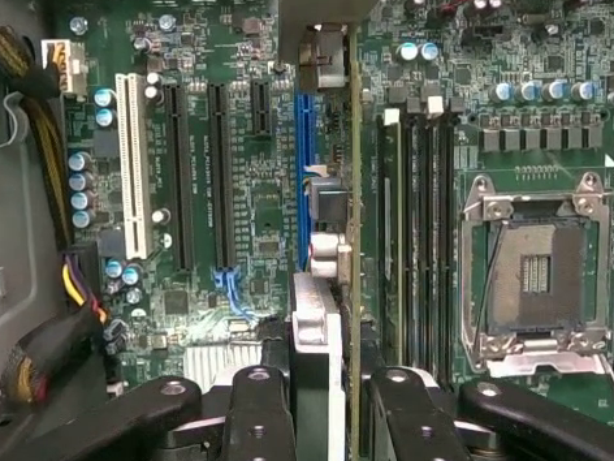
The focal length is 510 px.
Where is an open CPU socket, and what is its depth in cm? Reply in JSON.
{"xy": [535, 274], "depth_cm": 25.9}
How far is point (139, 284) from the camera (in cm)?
25.3
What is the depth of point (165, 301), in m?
0.26
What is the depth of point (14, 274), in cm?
20.9
